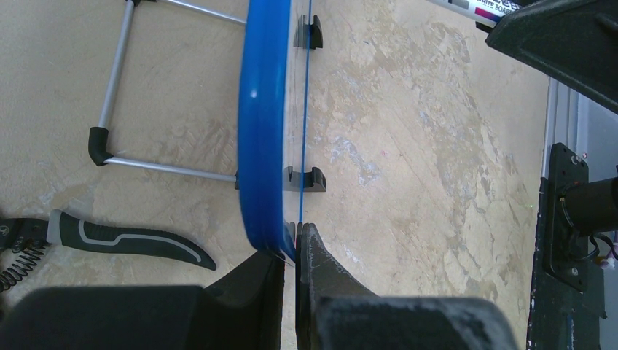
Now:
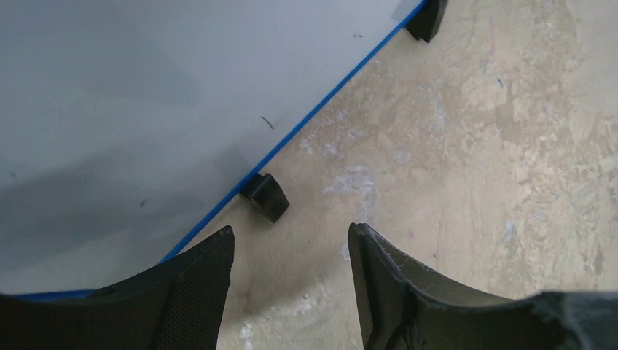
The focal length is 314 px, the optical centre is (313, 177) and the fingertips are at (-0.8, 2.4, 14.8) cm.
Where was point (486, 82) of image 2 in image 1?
[360, 47]
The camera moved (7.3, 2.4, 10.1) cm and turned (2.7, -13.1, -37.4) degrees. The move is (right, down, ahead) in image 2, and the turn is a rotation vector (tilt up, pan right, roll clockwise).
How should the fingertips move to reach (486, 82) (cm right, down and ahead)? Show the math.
Match in image 1: (360, 47)
Lens distortion: small
Without the rotation = (360, 47) rotated by (-2.7, 13.1, 37.4) degrees = (503, 135)
Parallax in y = 135 − 82 = 53 px
Pixels from centre = 135 − 177 = -42 px
Depth = (focal length × move down − pixels from centre × move ahead) ÷ parallax = (314 × 2.4 − (-42) × 10.1) ÷ 53 = (753.6 − (-424.2)) ÷ 53 = 1177.8 ÷ 53 = 22.2 cm
Right of the camera ≈ 12.3 cm
Down from the camera ≈ -6.9 cm
Offset = (right, down, depth) − fingertips = (12.3, -6.9, 22.2) − (-0.8, 2.4, 14.8) = (13.1, -9.3, 7.4) cm
Between the fingers? no
